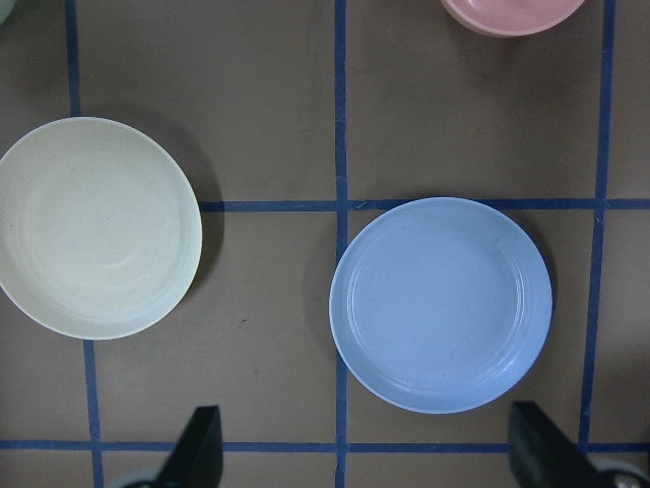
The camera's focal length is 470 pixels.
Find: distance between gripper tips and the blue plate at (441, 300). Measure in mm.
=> 304 mm.
